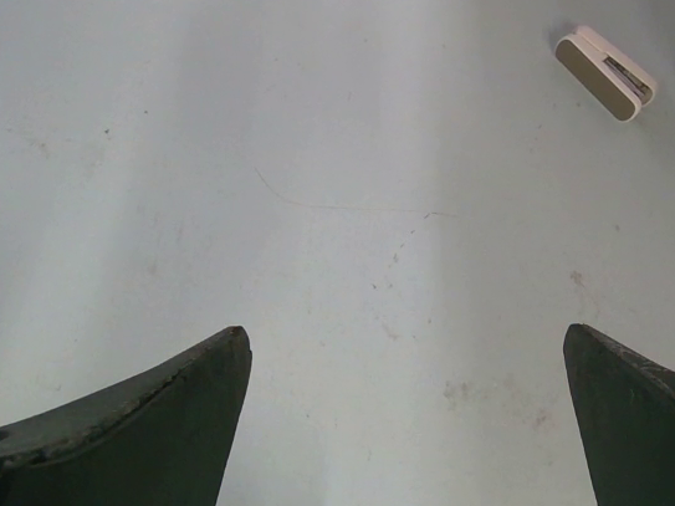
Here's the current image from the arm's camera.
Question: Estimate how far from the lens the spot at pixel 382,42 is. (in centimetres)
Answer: Roughly 49.3 cm.

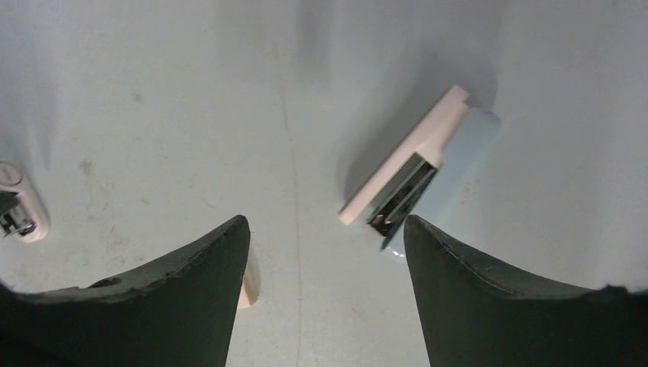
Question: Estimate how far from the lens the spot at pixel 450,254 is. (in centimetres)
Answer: Roughly 9.6 cm.

